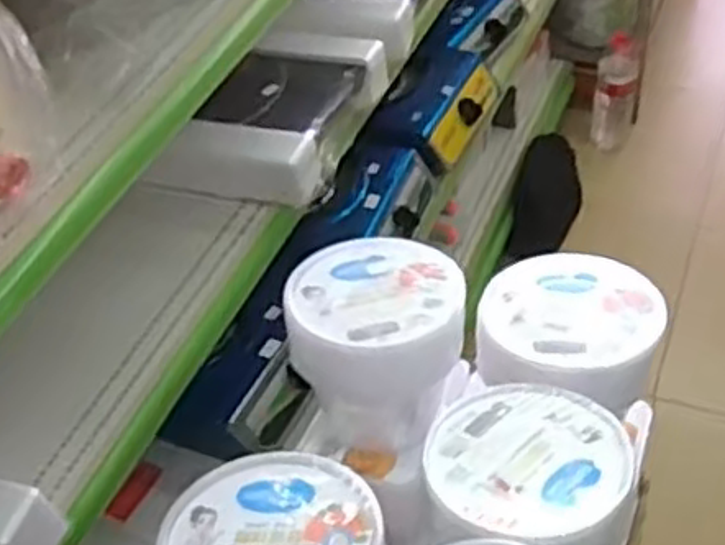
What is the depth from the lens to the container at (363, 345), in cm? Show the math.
Opposite edges: (379, 237), (379, 454)
Real span parallel to the image plane ≈ 19.1 cm
Apparent span = 454 − 237 = 217 px
Focal length ≈ 990 px
Depth = focal length × real span ÷ apparent span = 990 × 19.1 ÷ 217 = 87.1 cm
